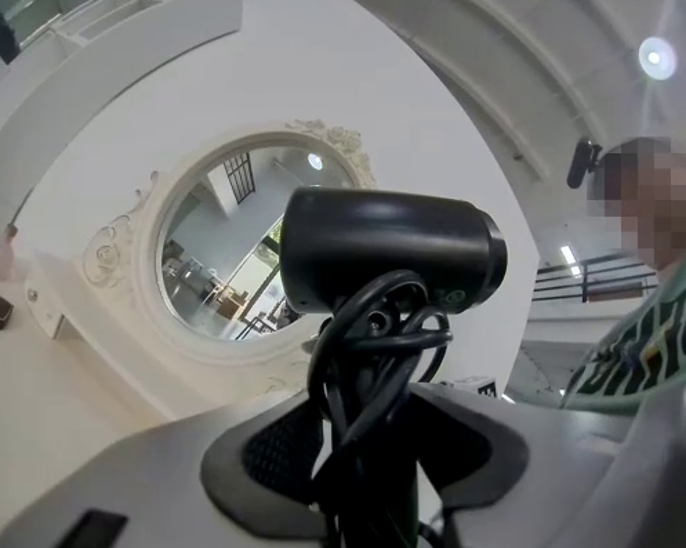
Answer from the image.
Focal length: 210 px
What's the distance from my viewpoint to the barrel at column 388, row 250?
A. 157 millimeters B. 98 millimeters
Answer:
B. 98 millimeters
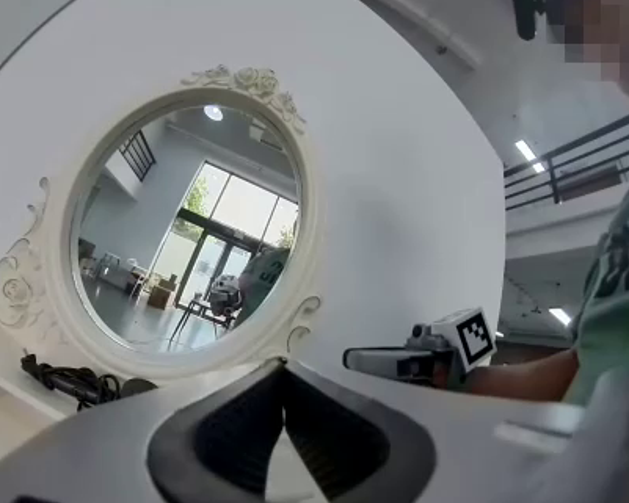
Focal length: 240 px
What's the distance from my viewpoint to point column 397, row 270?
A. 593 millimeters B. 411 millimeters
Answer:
A. 593 millimeters
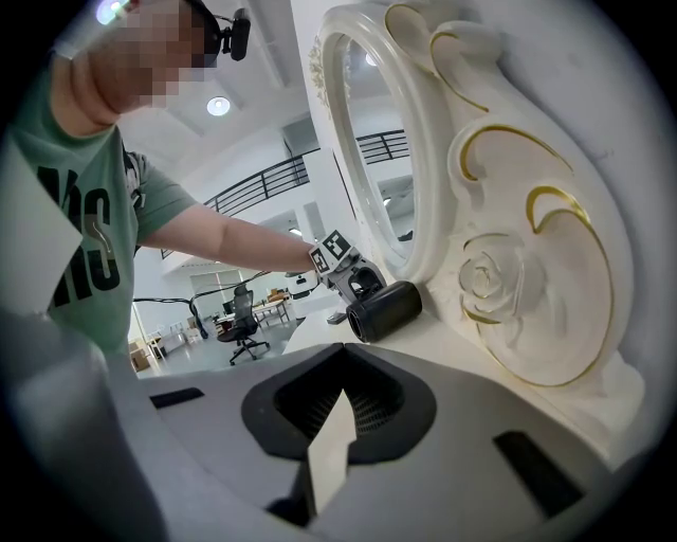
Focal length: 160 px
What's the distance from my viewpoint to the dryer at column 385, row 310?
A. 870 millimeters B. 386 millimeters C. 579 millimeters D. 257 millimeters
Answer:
D. 257 millimeters
